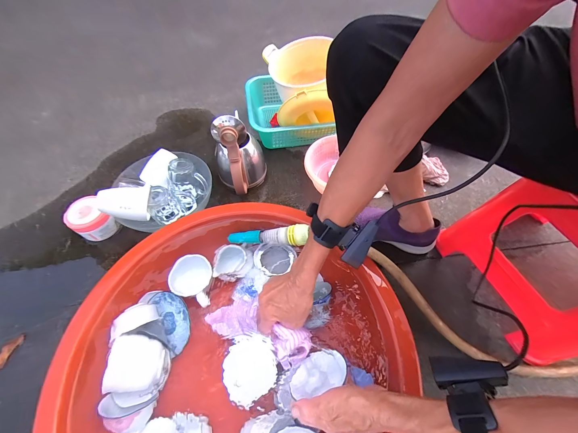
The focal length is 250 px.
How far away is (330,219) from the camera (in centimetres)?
32.2

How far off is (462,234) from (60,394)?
75.7 cm

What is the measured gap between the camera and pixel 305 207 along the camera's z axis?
2.223ft

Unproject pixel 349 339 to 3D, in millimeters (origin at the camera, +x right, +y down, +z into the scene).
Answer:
(100, 202, 405)

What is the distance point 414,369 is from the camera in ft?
1.155

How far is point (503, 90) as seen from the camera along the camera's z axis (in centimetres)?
27.8

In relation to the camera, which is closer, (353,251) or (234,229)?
(353,251)

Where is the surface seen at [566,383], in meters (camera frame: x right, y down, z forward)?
(0.505, 0.305, 0.448)

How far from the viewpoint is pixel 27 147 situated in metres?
0.860

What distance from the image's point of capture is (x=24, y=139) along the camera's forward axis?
0.853 metres

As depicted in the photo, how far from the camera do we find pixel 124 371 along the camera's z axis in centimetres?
39.2

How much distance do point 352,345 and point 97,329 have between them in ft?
1.359

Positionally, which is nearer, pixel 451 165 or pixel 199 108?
pixel 451 165

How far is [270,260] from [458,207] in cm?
54.3

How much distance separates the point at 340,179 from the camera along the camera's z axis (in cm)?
30.0

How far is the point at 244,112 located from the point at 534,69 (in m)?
0.898

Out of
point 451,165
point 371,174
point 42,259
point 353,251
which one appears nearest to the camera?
point 371,174

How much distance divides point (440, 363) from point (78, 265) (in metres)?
0.758

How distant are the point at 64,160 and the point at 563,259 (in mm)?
1391

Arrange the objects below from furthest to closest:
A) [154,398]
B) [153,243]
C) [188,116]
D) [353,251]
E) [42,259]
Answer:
[188,116], [42,259], [153,243], [154,398], [353,251]

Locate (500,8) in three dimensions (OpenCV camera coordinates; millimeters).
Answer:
(144, -141, 167)

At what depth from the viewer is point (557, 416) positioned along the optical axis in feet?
0.634

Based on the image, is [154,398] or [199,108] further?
[199,108]
